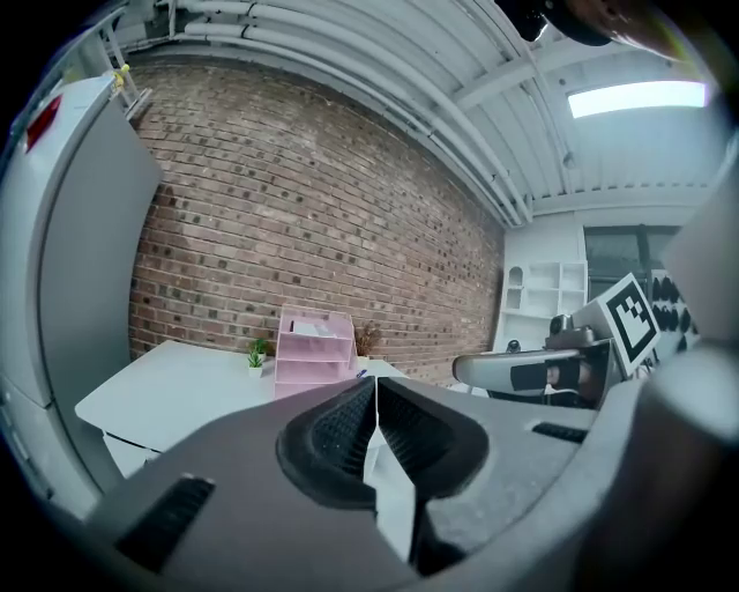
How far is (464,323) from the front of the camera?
1.634 meters

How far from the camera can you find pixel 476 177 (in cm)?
140.1

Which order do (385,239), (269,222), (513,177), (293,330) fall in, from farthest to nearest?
1. (513,177)
2. (385,239)
3. (269,222)
4. (293,330)

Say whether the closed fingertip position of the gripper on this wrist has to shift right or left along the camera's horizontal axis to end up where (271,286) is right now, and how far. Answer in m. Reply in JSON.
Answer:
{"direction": "left", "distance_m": 0.477}

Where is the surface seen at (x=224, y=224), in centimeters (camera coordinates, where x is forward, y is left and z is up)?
(62.1, 66.2, 31.2)

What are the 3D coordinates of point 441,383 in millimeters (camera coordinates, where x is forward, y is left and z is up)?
(1527, -689, -875)

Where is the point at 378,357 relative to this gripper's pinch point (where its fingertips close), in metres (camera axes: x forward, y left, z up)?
(0.994, -0.038, -0.367)

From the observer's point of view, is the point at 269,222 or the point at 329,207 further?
the point at 329,207

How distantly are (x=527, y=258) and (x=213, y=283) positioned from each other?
305.7cm

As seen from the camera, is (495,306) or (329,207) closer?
(329,207)

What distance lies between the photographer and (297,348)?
0.480 m

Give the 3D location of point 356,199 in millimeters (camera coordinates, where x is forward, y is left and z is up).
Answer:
(944, 87, 553)

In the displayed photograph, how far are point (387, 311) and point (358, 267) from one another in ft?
1.130

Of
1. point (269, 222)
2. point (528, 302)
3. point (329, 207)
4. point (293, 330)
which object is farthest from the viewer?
point (528, 302)

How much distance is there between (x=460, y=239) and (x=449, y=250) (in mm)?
216

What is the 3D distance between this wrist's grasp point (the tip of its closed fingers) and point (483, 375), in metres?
0.084

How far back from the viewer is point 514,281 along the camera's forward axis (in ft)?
5.873

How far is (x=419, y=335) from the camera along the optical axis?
1.291m

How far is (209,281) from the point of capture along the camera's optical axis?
0.610 m

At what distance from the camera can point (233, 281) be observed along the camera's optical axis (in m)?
0.669

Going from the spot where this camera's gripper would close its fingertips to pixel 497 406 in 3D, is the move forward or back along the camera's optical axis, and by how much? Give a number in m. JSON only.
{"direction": "back", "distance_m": 0.055}

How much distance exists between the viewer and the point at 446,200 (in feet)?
4.503

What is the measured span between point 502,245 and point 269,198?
2782 mm

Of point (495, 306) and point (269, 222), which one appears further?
point (495, 306)

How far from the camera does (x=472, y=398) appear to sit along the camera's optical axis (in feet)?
0.218

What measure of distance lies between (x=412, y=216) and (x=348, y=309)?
79.7 cm

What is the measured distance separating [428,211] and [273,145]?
1136 millimetres
